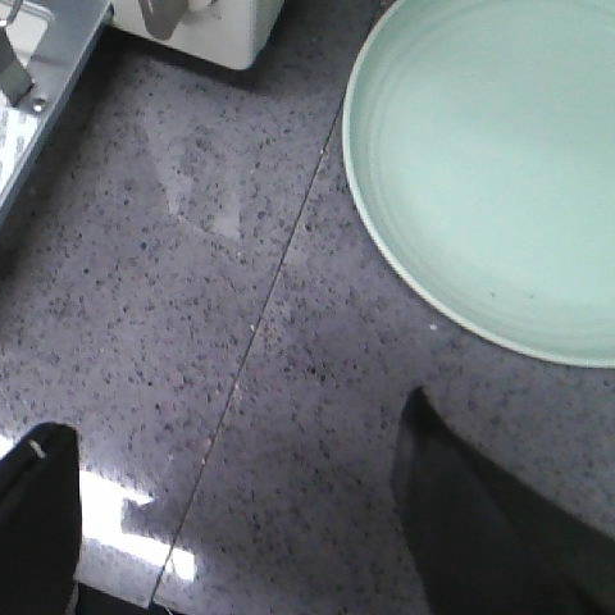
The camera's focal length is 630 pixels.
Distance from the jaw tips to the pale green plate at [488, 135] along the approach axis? 205 millimeters
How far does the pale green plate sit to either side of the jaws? 120 millimeters to the right
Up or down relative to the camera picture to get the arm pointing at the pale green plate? Up
